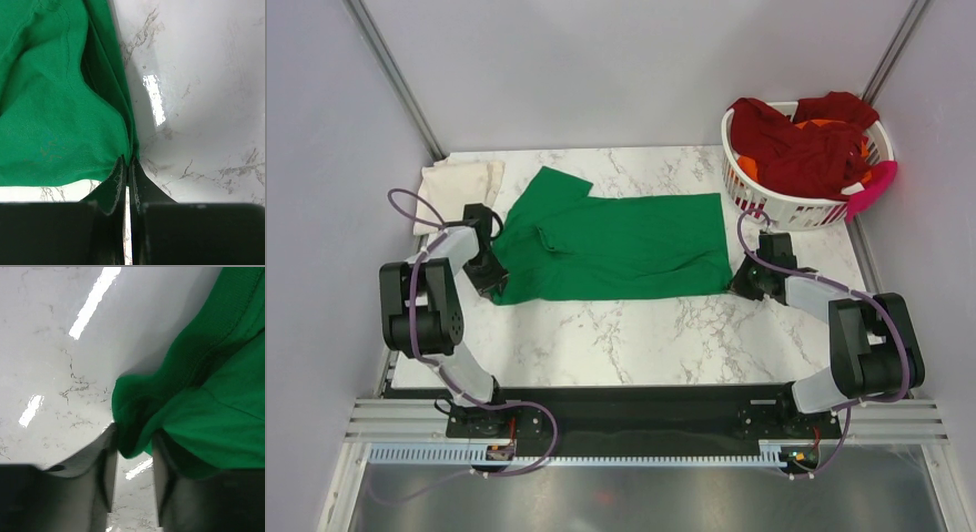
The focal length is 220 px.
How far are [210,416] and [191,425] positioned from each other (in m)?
0.013

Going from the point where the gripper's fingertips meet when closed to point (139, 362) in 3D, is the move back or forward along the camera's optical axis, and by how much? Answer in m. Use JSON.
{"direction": "back", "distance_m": 0.019}

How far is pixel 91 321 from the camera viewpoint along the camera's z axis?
119mm

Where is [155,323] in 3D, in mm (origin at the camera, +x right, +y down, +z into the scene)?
(13, -41, 115)

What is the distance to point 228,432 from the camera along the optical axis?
0.143 meters

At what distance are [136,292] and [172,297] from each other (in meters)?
0.018

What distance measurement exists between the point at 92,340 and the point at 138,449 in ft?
0.253

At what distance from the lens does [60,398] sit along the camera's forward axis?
0.511ft

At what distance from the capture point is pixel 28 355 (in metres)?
0.137

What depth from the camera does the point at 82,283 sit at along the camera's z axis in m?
0.108

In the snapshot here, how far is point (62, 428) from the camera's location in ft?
0.575

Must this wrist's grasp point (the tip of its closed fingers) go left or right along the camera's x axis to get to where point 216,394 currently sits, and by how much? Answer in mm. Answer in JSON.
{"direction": "right", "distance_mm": 49}

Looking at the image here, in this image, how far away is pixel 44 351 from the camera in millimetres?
134

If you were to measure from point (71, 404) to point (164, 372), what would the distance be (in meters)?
0.073

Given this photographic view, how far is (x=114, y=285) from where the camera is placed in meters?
0.107

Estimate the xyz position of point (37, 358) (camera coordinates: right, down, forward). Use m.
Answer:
(-0.060, -0.026, 0.138)

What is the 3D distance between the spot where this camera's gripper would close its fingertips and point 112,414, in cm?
1.8

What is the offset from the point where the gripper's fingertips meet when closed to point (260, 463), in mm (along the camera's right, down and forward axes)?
(94, 28, 8)

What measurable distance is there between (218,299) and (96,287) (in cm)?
6.0

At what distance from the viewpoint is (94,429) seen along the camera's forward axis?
6.73 inches

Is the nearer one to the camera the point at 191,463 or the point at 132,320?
the point at 191,463

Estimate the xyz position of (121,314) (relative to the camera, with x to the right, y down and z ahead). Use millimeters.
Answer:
(-6, -45, 115)

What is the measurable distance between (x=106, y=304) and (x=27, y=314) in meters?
0.045

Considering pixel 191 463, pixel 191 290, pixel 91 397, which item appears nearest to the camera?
pixel 191 463

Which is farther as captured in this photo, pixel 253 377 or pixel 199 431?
pixel 199 431

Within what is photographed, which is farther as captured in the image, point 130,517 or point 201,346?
point 130,517

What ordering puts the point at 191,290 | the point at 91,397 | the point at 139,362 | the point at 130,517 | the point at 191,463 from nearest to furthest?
1. the point at 191,463
2. the point at 191,290
3. the point at 139,362
4. the point at 91,397
5. the point at 130,517
